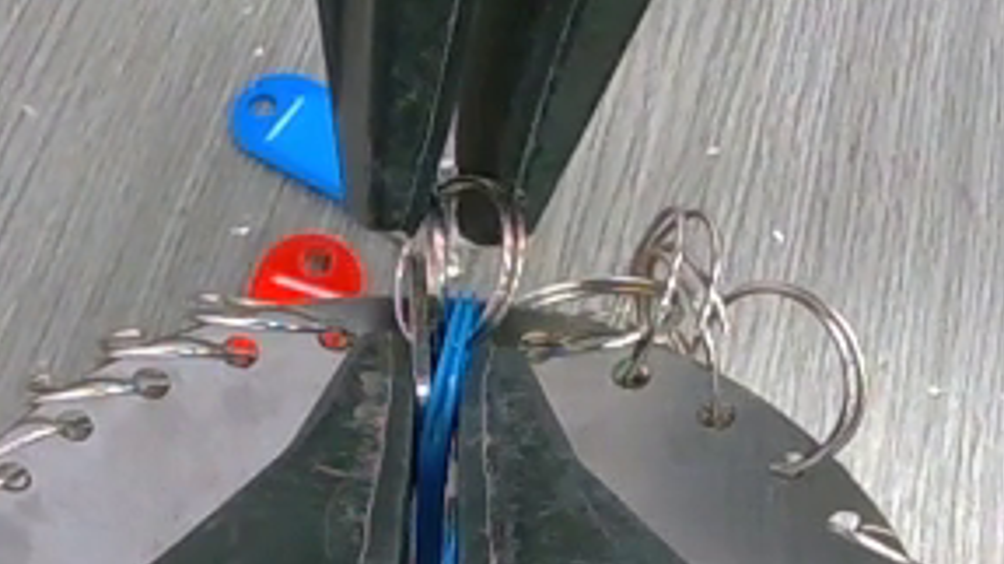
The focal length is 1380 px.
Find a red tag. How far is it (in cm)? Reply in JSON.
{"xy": [309, 267], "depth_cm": 28.0}
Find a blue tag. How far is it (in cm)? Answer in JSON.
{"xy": [285, 117], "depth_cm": 29.5}
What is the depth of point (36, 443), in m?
0.167
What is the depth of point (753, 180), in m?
0.295
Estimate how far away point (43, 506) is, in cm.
16.4
